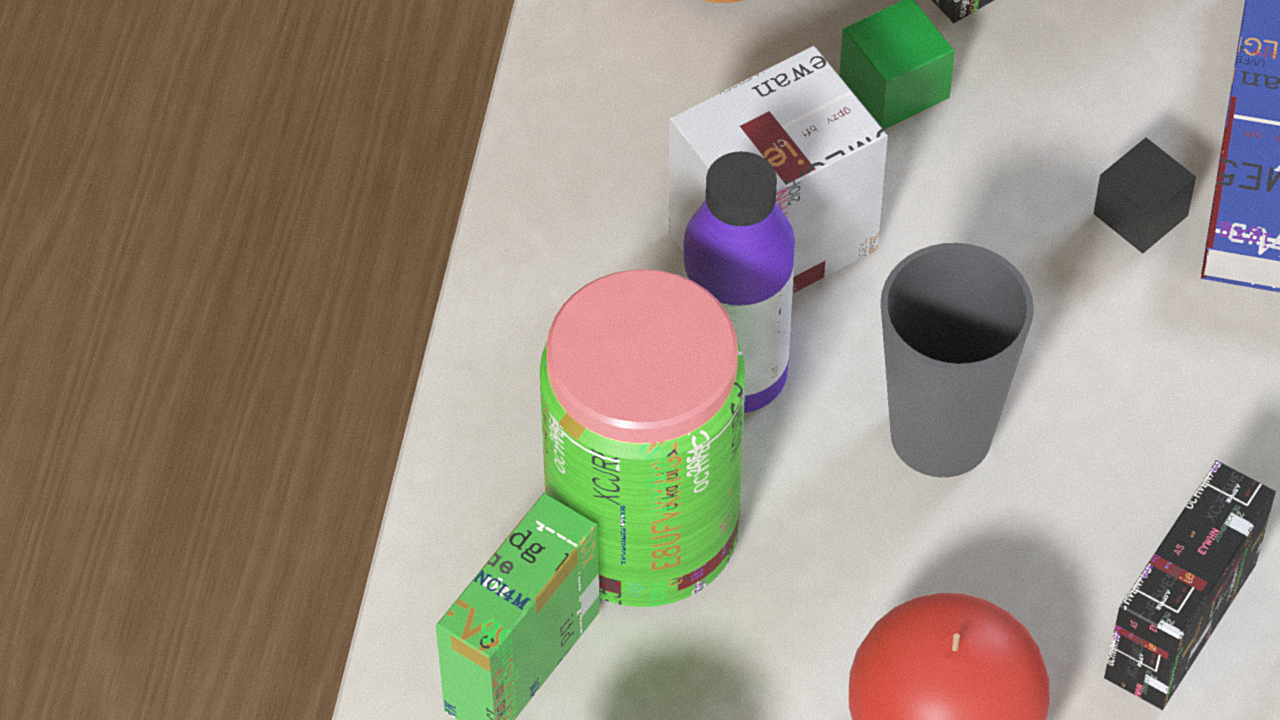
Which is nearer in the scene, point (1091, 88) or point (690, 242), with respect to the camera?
point (690, 242)

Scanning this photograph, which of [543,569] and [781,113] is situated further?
[781,113]

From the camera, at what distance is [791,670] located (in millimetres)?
1605

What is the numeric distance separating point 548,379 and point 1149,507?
0.296 m

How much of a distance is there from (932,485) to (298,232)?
1053 millimetres

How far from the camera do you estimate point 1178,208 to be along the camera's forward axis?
1.719 meters

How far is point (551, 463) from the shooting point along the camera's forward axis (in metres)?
1.561

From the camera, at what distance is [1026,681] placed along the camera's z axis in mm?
1527

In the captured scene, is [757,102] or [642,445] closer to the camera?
[642,445]

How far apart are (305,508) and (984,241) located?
882 millimetres

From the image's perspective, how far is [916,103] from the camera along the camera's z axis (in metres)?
1.760

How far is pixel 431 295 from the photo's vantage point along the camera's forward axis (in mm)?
2600

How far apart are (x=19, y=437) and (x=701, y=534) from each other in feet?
3.474

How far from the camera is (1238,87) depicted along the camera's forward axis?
5.725 ft

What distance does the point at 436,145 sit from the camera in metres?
2.671

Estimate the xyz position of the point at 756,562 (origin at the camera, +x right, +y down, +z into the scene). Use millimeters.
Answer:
(51, 89, 1634)

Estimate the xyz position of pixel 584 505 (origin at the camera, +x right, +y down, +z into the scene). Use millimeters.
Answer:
(-23, 61, 1558)
